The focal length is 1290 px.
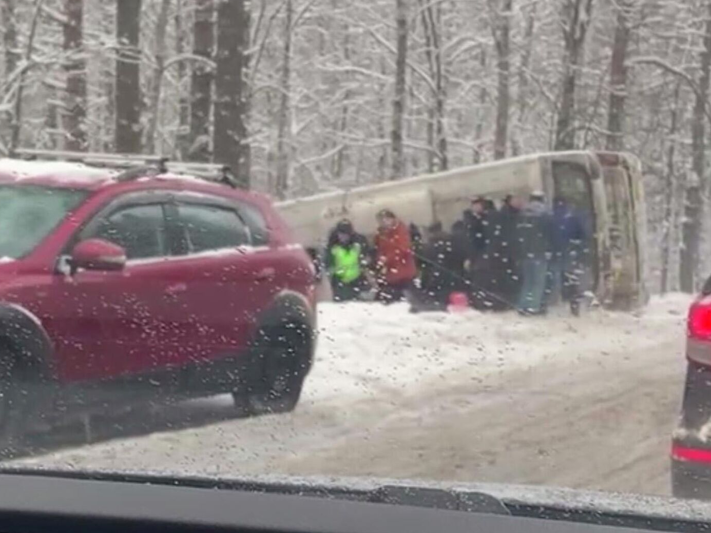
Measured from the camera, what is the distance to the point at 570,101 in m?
15.2

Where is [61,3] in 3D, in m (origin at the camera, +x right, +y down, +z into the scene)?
(-3.33, -2.98, 14.58)

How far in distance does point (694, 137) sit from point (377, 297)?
4830 mm

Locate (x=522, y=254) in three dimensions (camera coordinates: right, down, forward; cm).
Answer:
(160, -11, 1235)

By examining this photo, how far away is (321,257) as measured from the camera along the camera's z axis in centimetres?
1082

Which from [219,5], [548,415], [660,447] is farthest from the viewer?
[219,5]

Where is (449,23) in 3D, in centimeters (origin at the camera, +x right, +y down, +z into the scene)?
(118, -303, 1609)

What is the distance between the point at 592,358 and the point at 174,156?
3965 millimetres

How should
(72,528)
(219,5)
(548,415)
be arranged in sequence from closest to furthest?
(72,528)
(548,415)
(219,5)

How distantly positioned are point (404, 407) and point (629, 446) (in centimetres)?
185

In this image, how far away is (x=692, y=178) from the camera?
14.7 meters

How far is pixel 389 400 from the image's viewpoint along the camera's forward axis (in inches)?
337

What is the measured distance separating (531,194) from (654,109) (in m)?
2.01

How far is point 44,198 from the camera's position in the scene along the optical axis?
292 inches

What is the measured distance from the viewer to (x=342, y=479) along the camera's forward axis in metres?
2.97

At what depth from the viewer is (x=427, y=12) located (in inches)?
637

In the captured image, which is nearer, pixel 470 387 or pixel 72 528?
pixel 72 528

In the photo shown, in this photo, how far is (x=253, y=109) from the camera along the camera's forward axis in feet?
54.8

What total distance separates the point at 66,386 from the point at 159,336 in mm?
768

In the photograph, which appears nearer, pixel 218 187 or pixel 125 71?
pixel 218 187

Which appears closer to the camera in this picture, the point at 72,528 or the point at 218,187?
the point at 72,528

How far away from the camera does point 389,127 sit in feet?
66.5

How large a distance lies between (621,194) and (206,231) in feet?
23.8
